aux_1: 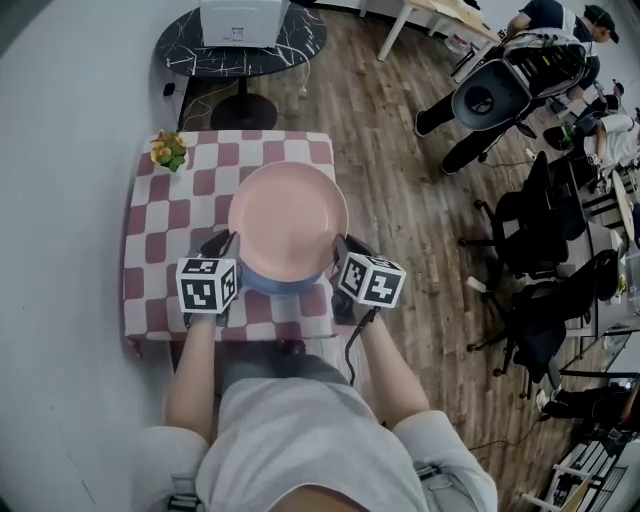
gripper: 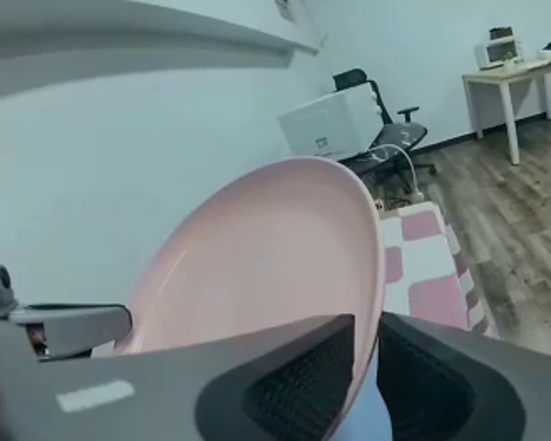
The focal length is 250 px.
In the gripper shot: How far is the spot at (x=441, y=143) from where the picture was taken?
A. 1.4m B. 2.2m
B
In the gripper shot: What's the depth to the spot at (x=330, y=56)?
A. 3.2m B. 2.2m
B
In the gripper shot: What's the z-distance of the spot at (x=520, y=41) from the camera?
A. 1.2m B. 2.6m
A
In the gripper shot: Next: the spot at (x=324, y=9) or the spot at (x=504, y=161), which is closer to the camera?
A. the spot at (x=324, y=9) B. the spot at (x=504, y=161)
B
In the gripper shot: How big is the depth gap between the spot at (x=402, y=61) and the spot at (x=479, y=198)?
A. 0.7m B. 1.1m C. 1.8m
A
